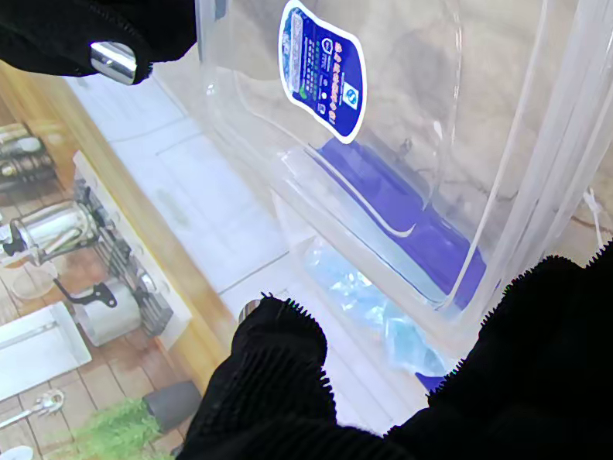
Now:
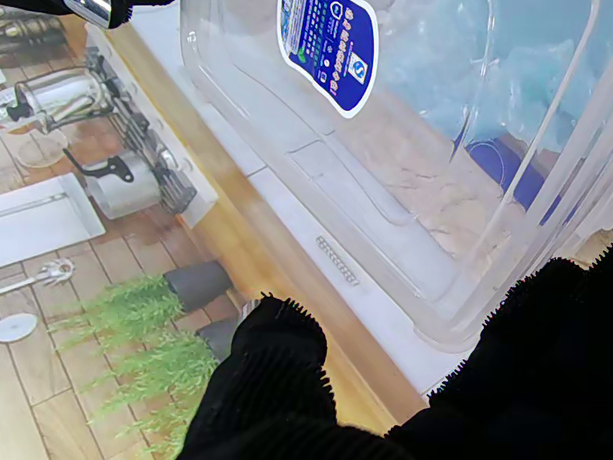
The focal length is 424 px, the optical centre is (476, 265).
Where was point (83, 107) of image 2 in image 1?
[72, 238]
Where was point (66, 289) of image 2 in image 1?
[58, 419]
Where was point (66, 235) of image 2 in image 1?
[56, 364]
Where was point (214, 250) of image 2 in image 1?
[188, 370]
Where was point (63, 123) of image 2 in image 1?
[53, 255]
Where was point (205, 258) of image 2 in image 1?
[180, 378]
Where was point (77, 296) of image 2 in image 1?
[68, 425]
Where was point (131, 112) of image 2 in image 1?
[115, 240]
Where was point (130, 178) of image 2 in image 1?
[113, 303]
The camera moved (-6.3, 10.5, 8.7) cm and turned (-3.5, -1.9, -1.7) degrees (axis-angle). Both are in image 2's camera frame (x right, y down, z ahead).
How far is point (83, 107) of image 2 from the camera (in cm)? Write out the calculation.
Match in image 1: (72, 238)
Lens distortion: too large to triangulate
Depth by eye: about 51.8 cm
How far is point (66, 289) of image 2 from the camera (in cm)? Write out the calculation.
Match in image 1: (58, 419)
Lens distortion: too large to triangulate
Depth by eye: about 39.6 cm
